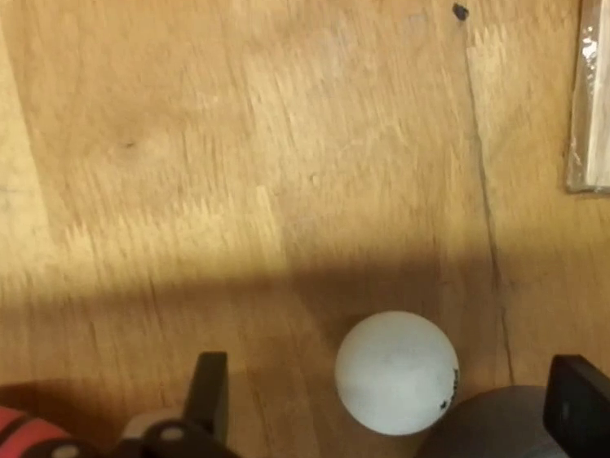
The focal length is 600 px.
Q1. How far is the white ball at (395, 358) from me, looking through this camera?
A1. 17.4 centimetres.

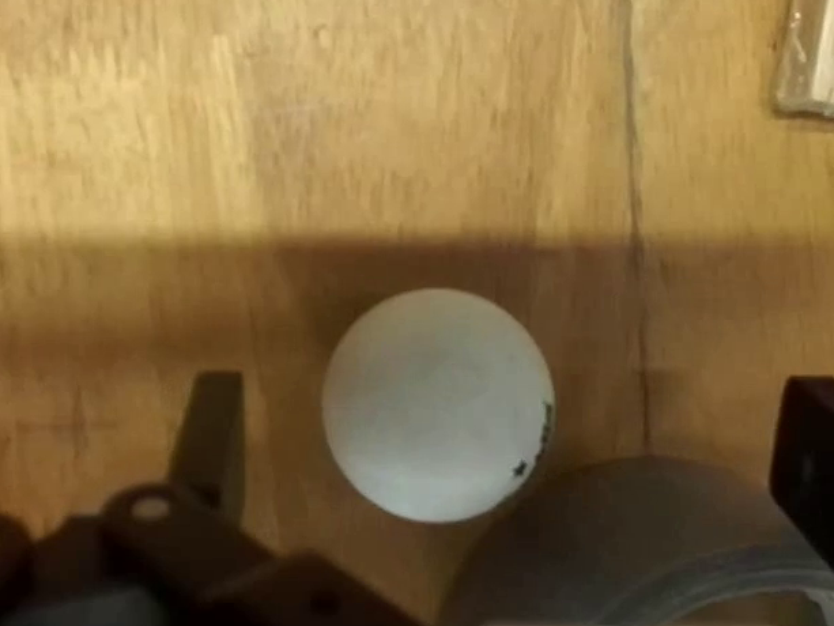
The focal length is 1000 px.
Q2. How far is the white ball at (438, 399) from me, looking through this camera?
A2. 15.8 centimetres.

